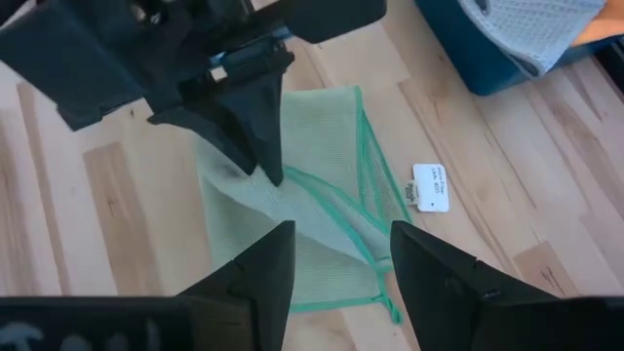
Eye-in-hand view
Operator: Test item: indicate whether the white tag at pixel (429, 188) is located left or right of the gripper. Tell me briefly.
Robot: My answer: right.
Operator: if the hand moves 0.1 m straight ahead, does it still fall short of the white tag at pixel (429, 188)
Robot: yes
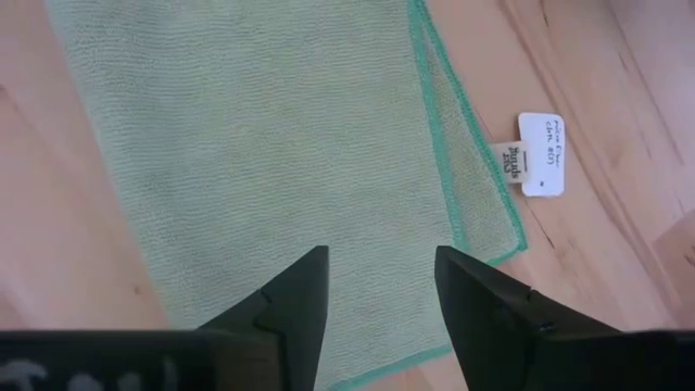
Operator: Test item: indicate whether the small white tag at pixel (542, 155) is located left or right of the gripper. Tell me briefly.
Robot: My answer: right.
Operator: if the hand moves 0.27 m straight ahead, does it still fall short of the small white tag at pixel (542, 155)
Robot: no
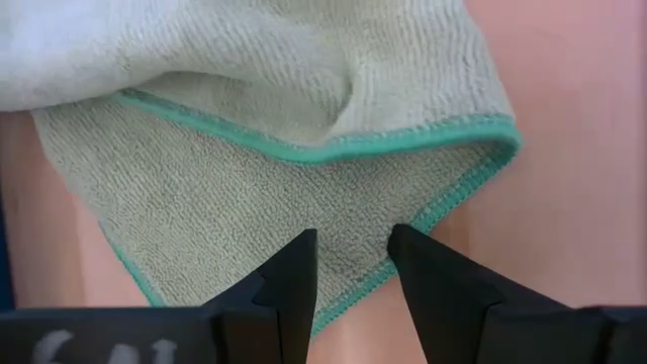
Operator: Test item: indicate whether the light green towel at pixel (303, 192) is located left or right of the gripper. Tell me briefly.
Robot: My answer: left.
